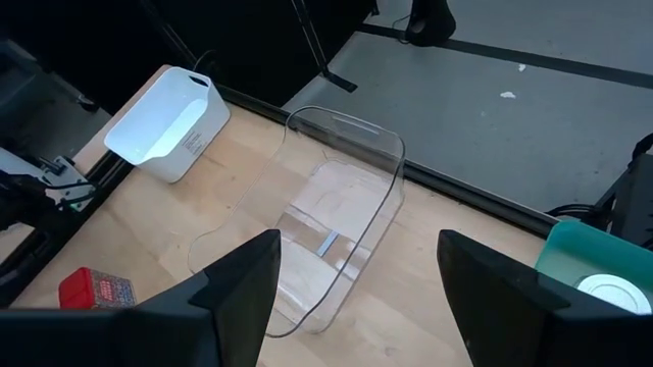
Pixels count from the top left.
Operator: Gripper-to-white cap alignment offset, please. Use mm. Return JSON. Count left and up as positive.
Robot: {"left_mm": -201, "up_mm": -103}
Operator: What is the distance between the camera and the white cap? Use mm. Return JSON.
Robot: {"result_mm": 247}
